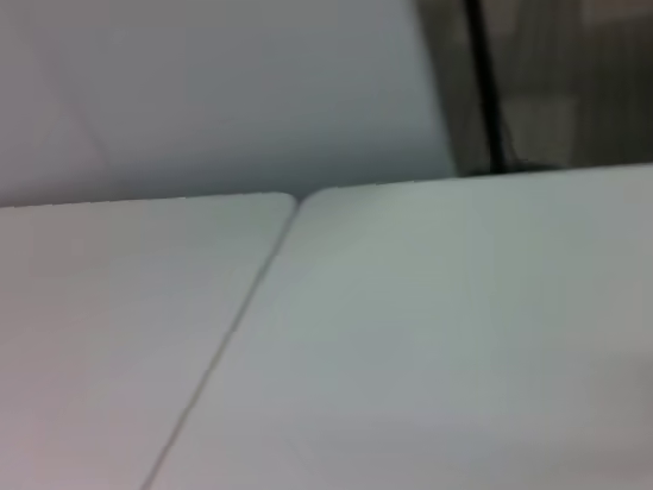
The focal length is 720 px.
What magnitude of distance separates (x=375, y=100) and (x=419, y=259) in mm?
174

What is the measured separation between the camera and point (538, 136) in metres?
1.946

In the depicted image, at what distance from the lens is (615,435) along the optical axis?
1.378ft

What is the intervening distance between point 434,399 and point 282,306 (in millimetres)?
171

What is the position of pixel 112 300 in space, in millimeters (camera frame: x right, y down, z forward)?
(-200, 52, 682)

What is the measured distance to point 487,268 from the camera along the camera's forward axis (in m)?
0.561

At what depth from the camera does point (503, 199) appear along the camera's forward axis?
62.1 cm

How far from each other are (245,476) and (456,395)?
147 mm

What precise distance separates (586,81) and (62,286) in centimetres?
175.8

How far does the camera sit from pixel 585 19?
236.5 cm

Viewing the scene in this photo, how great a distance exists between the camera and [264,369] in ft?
1.804

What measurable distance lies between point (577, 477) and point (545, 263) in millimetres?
182

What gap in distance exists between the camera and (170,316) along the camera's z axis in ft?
2.087

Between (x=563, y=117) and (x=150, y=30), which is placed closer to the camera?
(x=150, y=30)

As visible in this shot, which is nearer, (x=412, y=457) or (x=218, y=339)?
(x=412, y=457)

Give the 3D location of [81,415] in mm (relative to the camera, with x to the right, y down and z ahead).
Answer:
(-191, 133, 571)

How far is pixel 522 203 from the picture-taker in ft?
1.993

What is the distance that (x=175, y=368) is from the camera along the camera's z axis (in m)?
0.582

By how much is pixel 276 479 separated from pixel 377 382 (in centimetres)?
9.5

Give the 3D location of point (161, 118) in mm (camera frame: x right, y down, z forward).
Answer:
(-172, -132, 756)

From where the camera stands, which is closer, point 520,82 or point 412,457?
point 412,457

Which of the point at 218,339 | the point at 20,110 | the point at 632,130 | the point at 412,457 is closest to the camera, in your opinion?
the point at 412,457

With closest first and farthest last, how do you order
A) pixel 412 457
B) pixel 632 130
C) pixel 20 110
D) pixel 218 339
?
pixel 412 457 < pixel 218 339 < pixel 20 110 < pixel 632 130
